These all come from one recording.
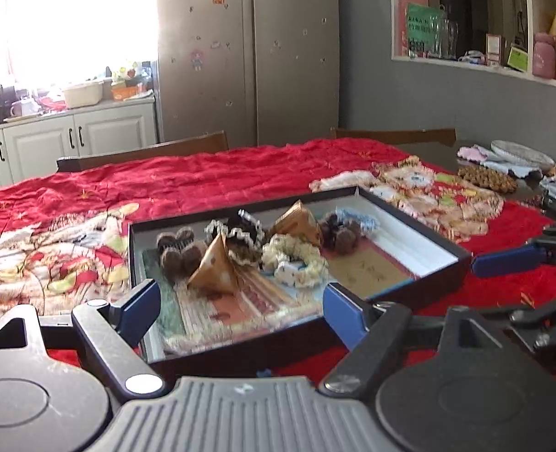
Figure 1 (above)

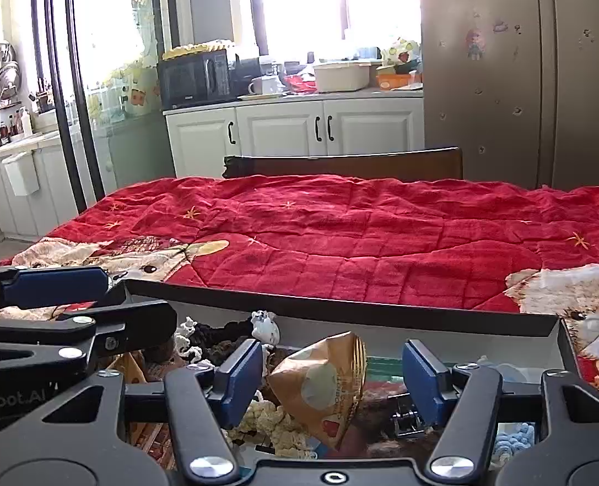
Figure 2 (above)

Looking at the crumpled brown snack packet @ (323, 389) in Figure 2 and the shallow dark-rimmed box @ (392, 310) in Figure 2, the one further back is the shallow dark-rimmed box.
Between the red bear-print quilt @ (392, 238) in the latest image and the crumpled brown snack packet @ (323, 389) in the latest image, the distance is 25.7 cm.
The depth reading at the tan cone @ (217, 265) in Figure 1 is 30.7 cm.
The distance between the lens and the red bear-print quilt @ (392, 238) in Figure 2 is 40.9 cm.
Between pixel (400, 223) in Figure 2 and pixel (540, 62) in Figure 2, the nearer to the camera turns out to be pixel (400, 223) in Figure 2.
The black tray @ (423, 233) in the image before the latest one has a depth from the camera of 38.1 cm.
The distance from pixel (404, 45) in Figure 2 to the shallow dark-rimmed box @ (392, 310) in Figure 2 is 179.0 cm.
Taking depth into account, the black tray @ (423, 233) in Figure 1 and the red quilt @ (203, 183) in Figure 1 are 38.0 cm apart.
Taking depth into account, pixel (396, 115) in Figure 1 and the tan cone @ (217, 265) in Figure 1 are 137.1 cm apart.
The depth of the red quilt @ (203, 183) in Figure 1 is 59.1 cm.
